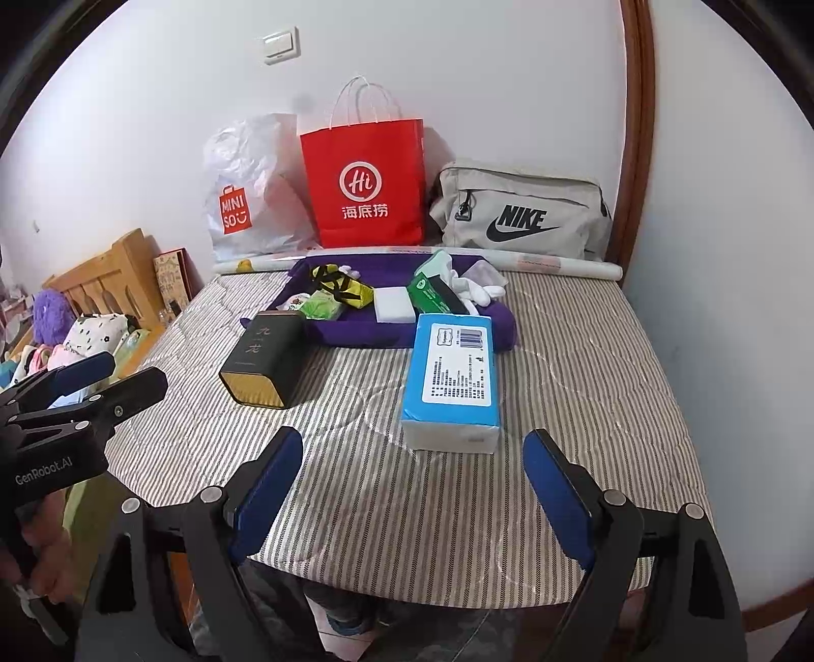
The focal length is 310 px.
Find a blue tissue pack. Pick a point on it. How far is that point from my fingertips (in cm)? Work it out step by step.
Where the fingertips would meet: pixel (416, 432), depth ~ 12.9 cm
Blue tissue pack: pixel (451, 382), depth ~ 30.1 cm
Ahead = object depth - fingertip depth = 30.1 - 12.9 = 17.2 cm
Right of the fingertips ~ 3.5 cm
Down from the fingertips ~ -0.1 cm
Distance = sqrt(ahead**2 + right**2 + down**2) = sqrt(17.2**2 + 3.5**2 + (-0.1)**2) = 17.6 cm
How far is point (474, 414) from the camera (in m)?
0.273
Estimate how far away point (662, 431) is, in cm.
29.7
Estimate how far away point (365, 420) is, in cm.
34.4
